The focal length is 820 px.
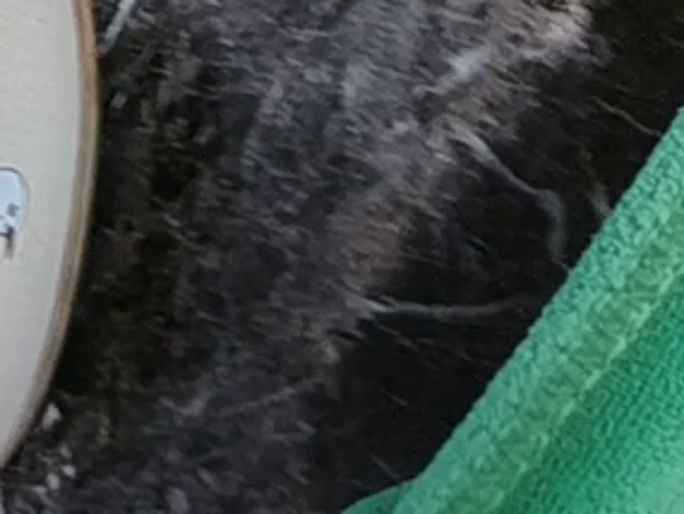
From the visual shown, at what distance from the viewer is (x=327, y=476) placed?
181 mm

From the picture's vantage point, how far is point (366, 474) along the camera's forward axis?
6.96 inches

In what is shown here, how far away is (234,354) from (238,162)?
0.048 m

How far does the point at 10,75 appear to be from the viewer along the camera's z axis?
24.1cm

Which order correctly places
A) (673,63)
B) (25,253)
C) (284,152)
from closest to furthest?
(673,63)
(284,152)
(25,253)

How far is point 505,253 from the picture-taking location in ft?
0.558

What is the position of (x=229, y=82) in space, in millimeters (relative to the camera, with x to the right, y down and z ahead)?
(-29, -46, 211)

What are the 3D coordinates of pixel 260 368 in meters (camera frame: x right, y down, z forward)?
(-0.019, 0.027, 0.194)

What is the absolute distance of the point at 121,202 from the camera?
0.224 m

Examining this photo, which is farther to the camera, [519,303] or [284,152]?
[284,152]

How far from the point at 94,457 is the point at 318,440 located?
72 mm

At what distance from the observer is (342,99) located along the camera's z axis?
0.638 ft

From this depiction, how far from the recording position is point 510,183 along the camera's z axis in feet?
0.562

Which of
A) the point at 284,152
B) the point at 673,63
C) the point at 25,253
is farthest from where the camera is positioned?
the point at 25,253

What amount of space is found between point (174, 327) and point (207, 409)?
0.024 m

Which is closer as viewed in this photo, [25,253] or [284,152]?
[284,152]

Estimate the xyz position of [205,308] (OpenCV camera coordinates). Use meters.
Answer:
(-0.034, 0.013, 0.204)

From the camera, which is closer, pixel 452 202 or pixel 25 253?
pixel 452 202

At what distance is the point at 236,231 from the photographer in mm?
203

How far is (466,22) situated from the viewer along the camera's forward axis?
0.181 metres

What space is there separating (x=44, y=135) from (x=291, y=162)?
81mm

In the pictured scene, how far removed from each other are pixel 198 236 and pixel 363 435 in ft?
0.224
